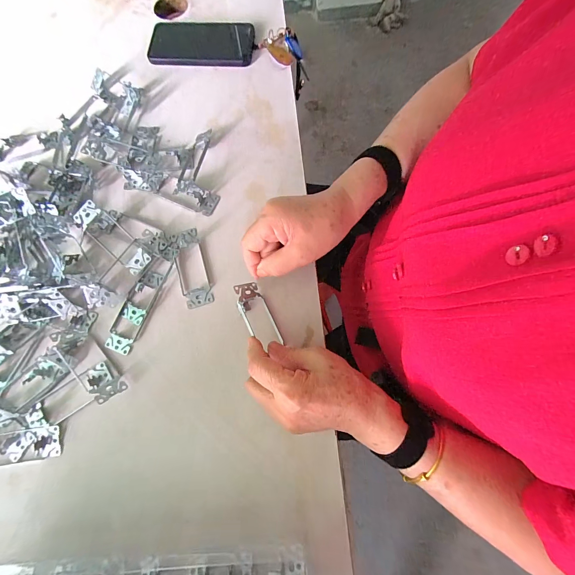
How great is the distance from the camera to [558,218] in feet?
0.492

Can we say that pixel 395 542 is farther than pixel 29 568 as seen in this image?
Yes

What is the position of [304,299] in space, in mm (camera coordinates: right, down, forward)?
(22, 15, 351)

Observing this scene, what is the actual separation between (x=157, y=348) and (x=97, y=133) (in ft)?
1.113

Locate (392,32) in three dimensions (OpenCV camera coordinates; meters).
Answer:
(0.481, -1.165, 1.282)

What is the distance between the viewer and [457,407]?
0.223 meters

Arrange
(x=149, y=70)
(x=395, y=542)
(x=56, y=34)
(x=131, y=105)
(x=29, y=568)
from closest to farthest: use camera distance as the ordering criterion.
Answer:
(x=29, y=568), (x=131, y=105), (x=149, y=70), (x=56, y=34), (x=395, y=542)

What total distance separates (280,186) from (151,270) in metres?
0.206

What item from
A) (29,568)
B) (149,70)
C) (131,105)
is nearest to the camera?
(29,568)

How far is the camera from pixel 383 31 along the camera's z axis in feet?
4.207

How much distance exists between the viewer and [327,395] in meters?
0.257

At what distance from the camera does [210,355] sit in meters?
0.339

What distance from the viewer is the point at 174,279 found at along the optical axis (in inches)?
14.25

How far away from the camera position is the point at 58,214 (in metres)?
0.376

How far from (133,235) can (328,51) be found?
1421mm

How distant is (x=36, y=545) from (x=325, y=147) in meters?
1.349

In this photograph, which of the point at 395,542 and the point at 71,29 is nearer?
the point at 71,29

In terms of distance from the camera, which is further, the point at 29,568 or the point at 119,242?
the point at 119,242

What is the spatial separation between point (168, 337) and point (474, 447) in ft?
1.130

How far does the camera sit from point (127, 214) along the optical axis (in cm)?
39.2

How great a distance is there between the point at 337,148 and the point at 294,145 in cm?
93.9

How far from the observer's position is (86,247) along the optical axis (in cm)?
37.9

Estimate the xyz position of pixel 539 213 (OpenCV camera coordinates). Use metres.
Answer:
(0.141, -0.041, 0.157)
